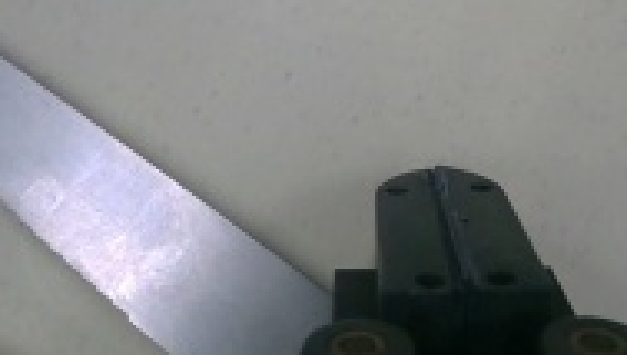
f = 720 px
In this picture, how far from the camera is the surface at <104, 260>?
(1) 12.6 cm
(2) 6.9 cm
1
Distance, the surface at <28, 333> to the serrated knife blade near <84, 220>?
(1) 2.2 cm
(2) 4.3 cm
1
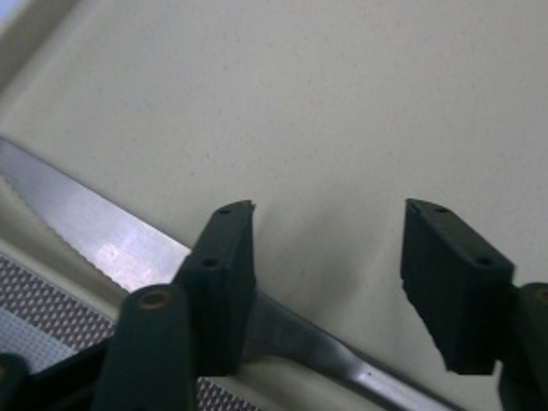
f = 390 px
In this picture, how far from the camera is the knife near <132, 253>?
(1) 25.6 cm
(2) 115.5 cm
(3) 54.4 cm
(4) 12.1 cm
4
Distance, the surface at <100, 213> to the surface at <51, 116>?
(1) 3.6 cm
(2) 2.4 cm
1
